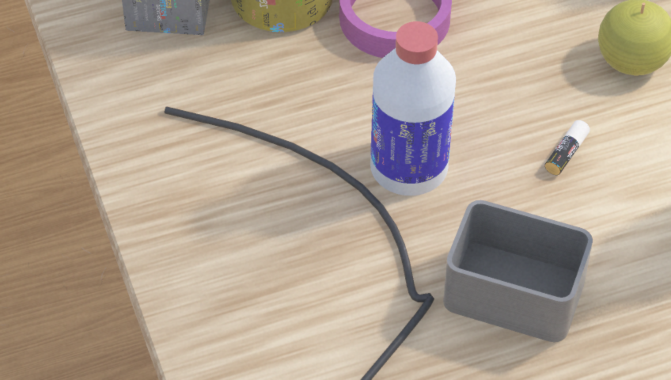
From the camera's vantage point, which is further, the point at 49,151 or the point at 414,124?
the point at 49,151

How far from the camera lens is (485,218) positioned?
51.42 inches

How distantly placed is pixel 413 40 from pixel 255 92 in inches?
8.05

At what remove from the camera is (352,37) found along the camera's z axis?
1.454 meters

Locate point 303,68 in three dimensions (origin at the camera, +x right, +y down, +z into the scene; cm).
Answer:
(-2.6, -9.9, 144.4)

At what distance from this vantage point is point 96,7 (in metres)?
1.485

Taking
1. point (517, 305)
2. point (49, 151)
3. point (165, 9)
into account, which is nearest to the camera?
point (517, 305)

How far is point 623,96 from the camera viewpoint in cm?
142.7

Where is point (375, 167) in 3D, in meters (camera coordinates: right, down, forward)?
(0.031, -0.017, 1.362)

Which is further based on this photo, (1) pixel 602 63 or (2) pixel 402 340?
(1) pixel 602 63

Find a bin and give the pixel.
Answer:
(517, 270)

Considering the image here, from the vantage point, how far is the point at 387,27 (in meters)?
1.473

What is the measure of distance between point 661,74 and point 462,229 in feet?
0.879

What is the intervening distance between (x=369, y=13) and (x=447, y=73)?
209 mm

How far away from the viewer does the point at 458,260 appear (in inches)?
51.29

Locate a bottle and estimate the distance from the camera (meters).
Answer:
(412, 113), 1.287 meters

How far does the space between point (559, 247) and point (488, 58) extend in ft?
0.710

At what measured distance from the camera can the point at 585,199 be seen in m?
1.362

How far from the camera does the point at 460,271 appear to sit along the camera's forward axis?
4.120ft
